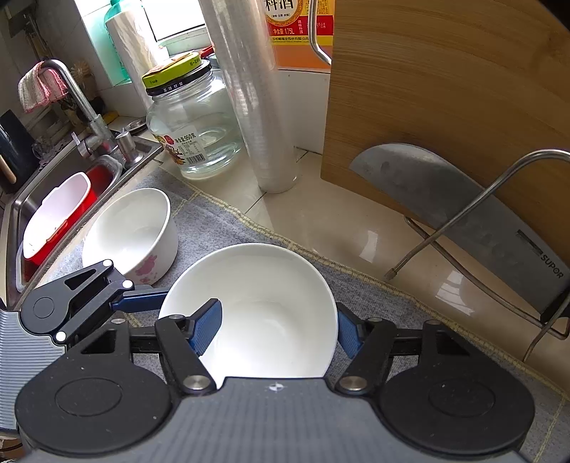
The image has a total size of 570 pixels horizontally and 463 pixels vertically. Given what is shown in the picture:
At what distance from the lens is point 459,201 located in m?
0.125

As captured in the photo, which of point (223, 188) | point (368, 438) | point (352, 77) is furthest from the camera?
point (223, 188)

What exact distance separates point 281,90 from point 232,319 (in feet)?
0.618

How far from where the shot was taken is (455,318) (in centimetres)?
16.4

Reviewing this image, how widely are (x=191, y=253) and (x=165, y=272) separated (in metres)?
0.031

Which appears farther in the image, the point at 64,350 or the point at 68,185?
the point at 68,185

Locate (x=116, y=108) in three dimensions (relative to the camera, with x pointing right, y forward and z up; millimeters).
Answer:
(-476, 617, 408)

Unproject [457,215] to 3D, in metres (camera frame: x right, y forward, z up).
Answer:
(0.107, 0.129, 0.017)

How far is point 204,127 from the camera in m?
0.269

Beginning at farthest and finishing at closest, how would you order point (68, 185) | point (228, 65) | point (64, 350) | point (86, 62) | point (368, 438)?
point (86, 62) > point (68, 185) > point (228, 65) > point (64, 350) > point (368, 438)

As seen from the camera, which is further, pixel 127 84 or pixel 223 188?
pixel 127 84

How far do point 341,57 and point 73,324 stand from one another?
0.238 m

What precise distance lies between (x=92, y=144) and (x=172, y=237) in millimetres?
427

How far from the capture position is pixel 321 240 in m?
0.232

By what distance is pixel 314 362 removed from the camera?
4.88 inches

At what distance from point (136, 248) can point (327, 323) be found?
0.230 m

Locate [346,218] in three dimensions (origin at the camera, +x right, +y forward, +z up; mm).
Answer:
(67, 242, 24)

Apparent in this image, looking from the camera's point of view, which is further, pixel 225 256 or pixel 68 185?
pixel 68 185

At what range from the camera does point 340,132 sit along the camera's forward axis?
16.6 centimetres

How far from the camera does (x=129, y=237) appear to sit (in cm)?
26.4

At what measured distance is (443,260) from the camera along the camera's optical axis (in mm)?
193

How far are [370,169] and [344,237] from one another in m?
0.080

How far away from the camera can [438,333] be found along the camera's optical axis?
0.253 feet
